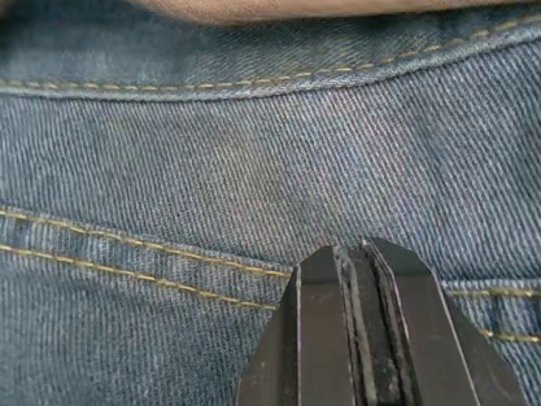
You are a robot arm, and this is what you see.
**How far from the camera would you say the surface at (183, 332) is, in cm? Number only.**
10.4

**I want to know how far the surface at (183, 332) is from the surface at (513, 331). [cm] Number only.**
6.3

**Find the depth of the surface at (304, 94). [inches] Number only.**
4.2

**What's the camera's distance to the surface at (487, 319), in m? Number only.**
0.084

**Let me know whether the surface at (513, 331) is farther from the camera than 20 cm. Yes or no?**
no

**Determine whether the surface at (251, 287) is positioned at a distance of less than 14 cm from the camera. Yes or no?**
yes

